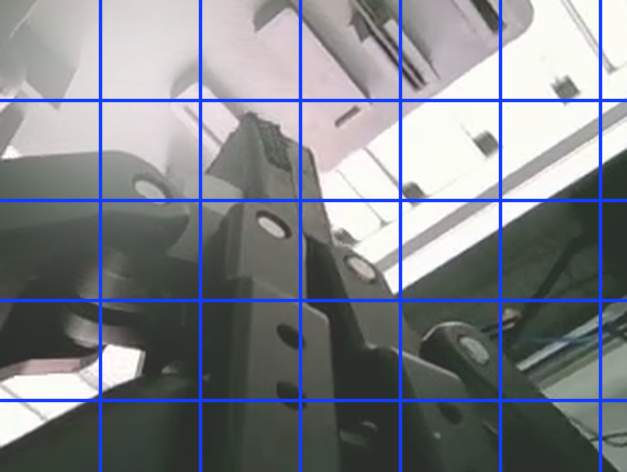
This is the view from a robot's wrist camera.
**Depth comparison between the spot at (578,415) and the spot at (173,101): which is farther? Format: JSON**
{"value": "spot at (578,415)"}

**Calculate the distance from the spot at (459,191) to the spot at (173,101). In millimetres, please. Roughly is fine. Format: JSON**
{"value_mm": 142}

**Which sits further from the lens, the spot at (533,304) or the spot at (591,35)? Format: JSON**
{"value": "spot at (533,304)"}

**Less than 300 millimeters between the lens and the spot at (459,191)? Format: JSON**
{"value": false}

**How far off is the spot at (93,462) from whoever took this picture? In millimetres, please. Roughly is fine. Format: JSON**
{"value_mm": 71}

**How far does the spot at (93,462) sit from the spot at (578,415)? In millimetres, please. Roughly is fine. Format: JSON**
{"value_mm": 1463}

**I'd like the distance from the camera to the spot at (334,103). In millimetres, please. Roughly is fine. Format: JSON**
{"value_mm": 341}

